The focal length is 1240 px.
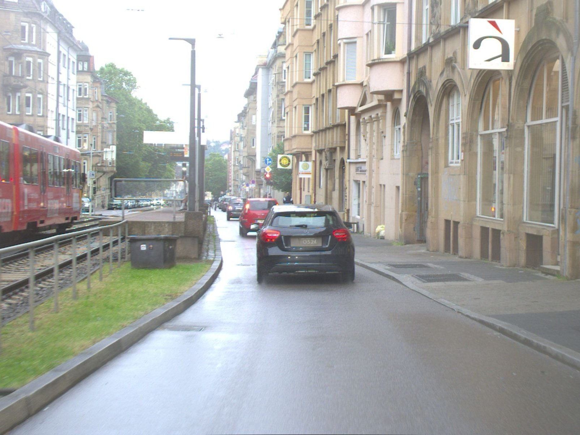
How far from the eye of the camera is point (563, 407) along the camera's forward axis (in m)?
9.45

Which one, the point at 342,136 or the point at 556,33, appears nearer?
the point at 556,33

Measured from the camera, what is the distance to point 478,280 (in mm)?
21998

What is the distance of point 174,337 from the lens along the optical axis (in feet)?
44.2

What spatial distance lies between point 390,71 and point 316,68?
119 ft

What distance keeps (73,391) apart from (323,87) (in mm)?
67369

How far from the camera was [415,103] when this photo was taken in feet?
131

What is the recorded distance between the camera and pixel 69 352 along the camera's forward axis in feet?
37.1

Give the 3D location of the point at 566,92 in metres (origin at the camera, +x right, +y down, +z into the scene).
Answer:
(5.58, -2.51, 25.05)

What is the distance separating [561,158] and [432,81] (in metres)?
10.9

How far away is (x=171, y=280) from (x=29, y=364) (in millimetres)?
10800

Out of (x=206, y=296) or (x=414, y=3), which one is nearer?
(x=206, y=296)

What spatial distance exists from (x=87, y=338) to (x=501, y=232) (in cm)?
1609

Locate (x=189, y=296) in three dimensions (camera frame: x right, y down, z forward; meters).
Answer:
(-1.49, 1.16, 18.41)

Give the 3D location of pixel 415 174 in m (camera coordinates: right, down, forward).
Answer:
(3.87, -1.31, 38.16)

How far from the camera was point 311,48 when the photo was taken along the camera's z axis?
76.1m

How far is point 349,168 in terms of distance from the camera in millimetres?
59643

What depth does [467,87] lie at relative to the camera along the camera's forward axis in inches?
1190

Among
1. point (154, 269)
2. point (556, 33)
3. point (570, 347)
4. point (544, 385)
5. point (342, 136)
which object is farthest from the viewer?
point (342, 136)

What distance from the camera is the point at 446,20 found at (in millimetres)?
33406

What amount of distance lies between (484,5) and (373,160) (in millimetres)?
20768

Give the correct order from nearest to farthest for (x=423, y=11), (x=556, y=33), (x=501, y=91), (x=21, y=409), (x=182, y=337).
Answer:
(x=21, y=409)
(x=182, y=337)
(x=556, y=33)
(x=501, y=91)
(x=423, y=11)

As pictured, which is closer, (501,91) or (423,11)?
(501,91)
